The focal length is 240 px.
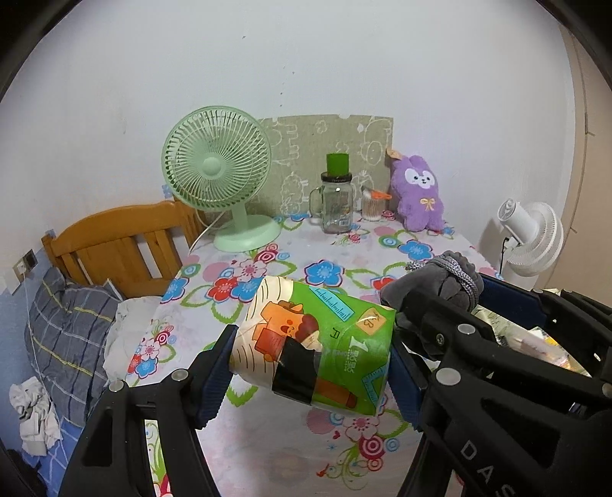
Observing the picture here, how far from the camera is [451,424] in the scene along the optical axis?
0.123ft

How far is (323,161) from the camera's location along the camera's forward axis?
0.59m

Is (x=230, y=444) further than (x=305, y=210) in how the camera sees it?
No

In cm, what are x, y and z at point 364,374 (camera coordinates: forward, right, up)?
(9.2, 2.4, -4.6)

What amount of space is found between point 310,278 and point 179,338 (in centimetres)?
25.3

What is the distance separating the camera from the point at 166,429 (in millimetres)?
46

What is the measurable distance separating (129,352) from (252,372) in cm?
47.7

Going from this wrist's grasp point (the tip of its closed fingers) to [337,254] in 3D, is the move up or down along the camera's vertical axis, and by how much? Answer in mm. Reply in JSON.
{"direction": "up", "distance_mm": 61}

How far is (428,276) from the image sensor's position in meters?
0.11

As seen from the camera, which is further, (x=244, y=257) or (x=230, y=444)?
(x=244, y=257)

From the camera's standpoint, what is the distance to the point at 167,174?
1.233ft

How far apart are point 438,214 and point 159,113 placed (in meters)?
0.82

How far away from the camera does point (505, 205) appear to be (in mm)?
574

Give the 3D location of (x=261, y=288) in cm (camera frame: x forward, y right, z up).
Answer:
(11.6, -2.3, -1.0)

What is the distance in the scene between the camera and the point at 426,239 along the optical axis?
1.711 feet

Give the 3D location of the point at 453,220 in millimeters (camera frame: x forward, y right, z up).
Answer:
(708, 513, 165)

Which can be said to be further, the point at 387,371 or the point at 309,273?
the point at 309,273

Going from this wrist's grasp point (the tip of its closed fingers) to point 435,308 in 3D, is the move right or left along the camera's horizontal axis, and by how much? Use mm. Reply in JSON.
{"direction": "right", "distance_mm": 56}

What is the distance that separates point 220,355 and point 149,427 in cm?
25.6

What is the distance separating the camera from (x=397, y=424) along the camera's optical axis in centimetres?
20.6

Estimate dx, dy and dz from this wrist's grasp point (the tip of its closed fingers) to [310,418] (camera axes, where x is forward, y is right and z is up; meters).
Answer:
(0.094, 0.002, -0.133)

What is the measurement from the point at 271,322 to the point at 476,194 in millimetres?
866

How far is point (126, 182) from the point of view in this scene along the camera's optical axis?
0.55 metres

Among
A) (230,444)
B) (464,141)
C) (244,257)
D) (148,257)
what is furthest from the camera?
(148,257)

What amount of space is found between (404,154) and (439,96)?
23.2 centimetres

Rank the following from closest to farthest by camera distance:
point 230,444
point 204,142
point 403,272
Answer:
point 230,444, point 204,142, point 403,272

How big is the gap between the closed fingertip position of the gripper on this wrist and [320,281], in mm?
290
